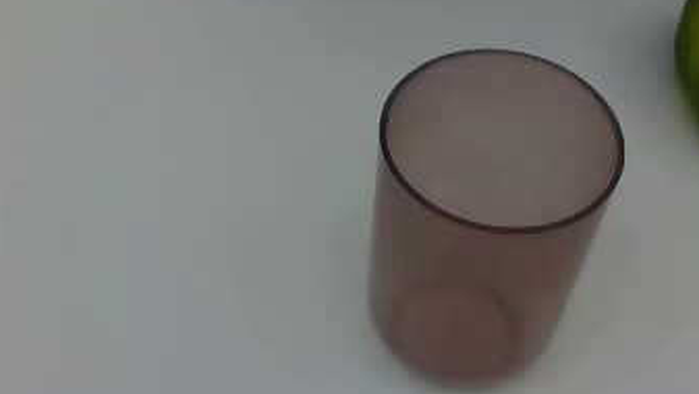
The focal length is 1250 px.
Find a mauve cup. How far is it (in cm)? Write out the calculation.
Pixel: (502, 150)
Opposite edges: (486, 377), (508, 52)
Size in the image = sqrt((508 - 486)^2 + (377 - 52)^2) = 326 px
Physical size: about 10.2 cm
Depth = focal length * physical size / size in the image = 1250 * 10.2 / 326 = 39.1 cm
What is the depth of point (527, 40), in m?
0.509
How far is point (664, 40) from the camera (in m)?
0.510
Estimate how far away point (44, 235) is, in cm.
44.3
